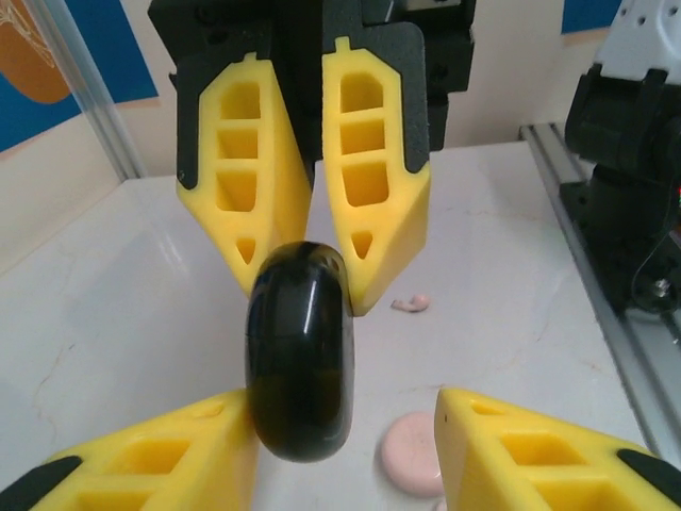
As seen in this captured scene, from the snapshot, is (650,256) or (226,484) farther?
(650,256)

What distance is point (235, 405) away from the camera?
0.268 ft

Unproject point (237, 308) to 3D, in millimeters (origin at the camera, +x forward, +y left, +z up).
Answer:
(418, 104, -55)

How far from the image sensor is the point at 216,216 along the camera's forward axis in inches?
4.15

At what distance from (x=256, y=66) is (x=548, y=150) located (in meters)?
0.56

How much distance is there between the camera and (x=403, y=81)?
0.10m

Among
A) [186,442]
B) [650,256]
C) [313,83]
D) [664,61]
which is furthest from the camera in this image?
[650,256]

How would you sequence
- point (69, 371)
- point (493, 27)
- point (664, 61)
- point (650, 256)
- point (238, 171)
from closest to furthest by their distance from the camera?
1. point (238, 171)
2. point (664, 61)
3. point (650, 256)
4. point (69, 371)
5. point (493, 27)

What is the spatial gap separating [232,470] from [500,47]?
66.9cm

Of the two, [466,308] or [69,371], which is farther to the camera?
[69,371]

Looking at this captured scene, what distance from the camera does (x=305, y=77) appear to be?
13.7 cm

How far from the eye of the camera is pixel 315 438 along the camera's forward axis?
81 mm

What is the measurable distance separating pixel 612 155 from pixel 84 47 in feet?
2.64

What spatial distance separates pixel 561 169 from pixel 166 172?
0.70 metres

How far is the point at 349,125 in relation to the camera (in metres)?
0.10

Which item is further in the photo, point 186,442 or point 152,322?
point 152,322

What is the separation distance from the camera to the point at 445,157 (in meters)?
0.61

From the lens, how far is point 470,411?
3.05 inches

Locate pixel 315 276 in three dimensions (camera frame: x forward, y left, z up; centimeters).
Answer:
(8.4, 0.5, -0.5)

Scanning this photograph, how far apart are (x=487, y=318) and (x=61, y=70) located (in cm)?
78.9

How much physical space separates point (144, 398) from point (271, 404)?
1.042 feet

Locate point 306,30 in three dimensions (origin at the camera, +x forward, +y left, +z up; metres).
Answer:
(0.122, 0.010, 0.065)

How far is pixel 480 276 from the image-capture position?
39.0 cm
